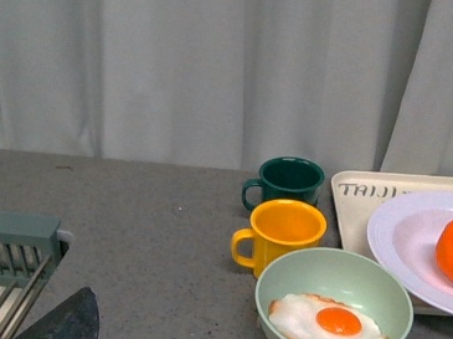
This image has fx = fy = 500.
the pale green bowl at x=284, y=281 along-axis offset from fingertips (cm) = 29
